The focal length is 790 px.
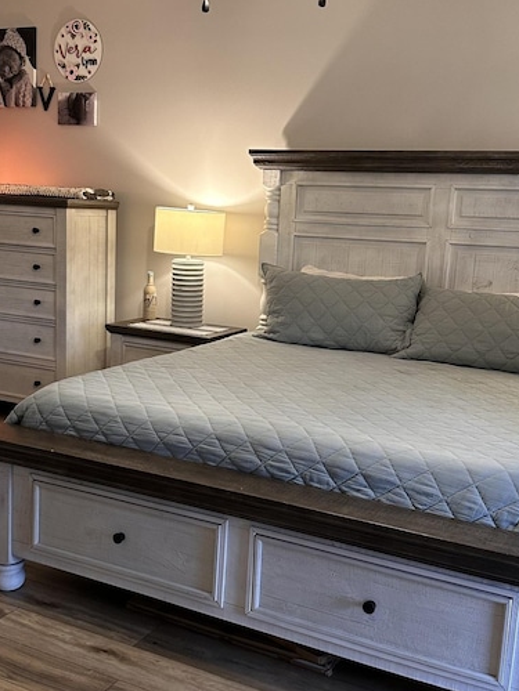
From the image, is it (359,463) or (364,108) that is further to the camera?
(364,108)

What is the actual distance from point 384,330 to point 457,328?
33cm

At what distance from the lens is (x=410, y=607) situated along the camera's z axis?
6.59 feet

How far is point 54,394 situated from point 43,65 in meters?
3.04

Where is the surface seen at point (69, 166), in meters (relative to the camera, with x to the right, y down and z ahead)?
(-1.18, -1.11, 4.90)

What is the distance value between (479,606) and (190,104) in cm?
335

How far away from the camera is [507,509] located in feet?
6.38

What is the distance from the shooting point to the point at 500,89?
3.71m

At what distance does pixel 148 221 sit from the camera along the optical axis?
4.68 m

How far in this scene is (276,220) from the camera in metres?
4.12

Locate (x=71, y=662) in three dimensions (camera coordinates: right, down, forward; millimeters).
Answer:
(-531, 895, 2213)

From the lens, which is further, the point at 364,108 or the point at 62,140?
the point at 62,140

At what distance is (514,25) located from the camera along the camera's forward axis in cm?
364

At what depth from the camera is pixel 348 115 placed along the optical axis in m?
4.05

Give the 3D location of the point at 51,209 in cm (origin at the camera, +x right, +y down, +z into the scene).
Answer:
(-114, -75, 432)

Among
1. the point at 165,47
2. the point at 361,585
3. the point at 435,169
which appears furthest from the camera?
the point at 165,47

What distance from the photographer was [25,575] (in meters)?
2.70

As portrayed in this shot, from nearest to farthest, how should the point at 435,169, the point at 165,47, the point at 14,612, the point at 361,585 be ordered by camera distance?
1. the point at 361,585
2. the point at 14,612
3. the point at 435,169
4. the point at 165,47

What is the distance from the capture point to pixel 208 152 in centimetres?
445

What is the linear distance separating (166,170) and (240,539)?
2884mm

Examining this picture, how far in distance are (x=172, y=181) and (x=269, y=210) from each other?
76cm

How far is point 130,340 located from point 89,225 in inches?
29.1

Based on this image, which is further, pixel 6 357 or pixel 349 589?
pixel 6 357
